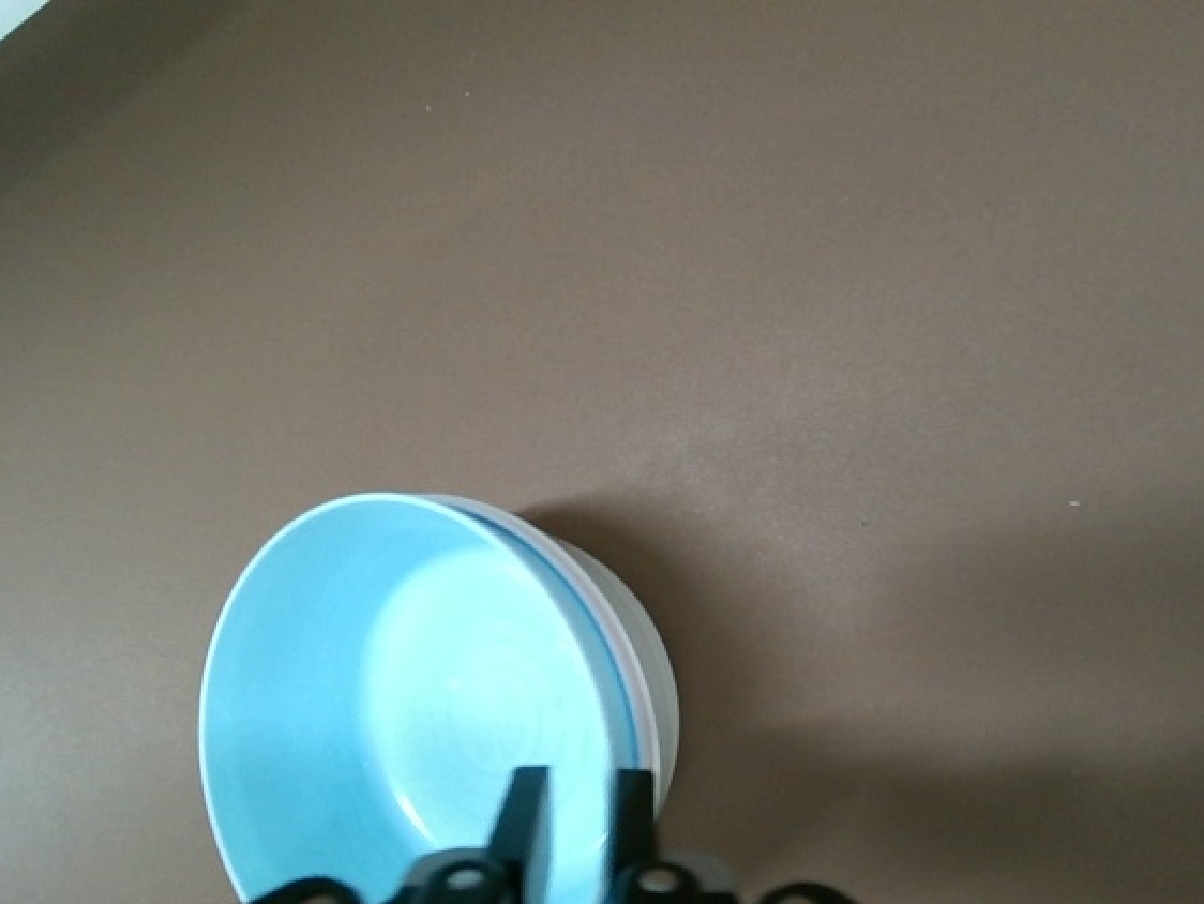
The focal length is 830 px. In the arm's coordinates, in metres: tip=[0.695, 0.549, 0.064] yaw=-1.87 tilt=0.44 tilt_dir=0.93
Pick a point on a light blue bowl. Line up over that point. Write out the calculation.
Light blue bowl: at (412, 648)
Spot straight below the gripper: (694, 744)
Gap right in the image ≈ -0.081 m
Gap up in the image ≈ 0.025 m
Image right, in the arm's axes = (cos(yaw), sin(yaw)) = (cos(-1.87), sin(-1.87)) = (-0.295, -0.956)
Image up, in the arm's axes = (-sin(yaw), cos(yaw)) = (0.956, -0.295)
Move = gap right · image right + gap up · image up = -0.081 · (-0.295, -0.956) + 0.025 · (0.956, -0.295) = (0.048, 0.070) m
Target = tip + move = (0.695, 0.549) + (0.048, 0.070) = (0.743, 0.619) m
Distance to move = √(0.048² + 0.070²) = 0.085 m
Lined up to begin with (within 0.02 m)? 0.085 ≥ 0.02, so no
